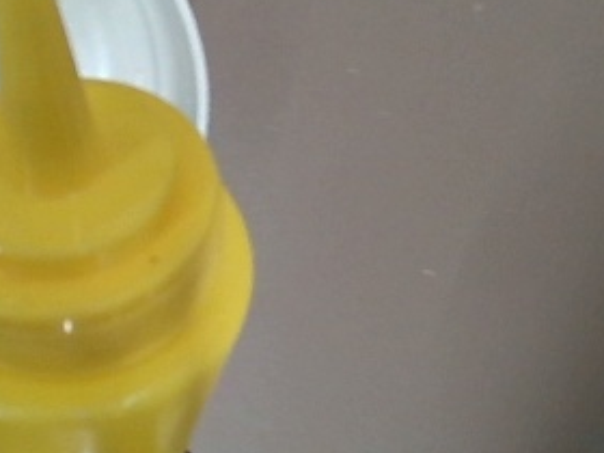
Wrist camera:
The yellow squeeze bottle at x=74, y=283 lies at roughly eight centimetres from the camera.
Judging by eye, the spot at pixel x=602, y=70 is thirty-three centimetres from the camera.
The camera's distance to the spot at pixel x=467, y=395 comes out to forty-three centimetres.
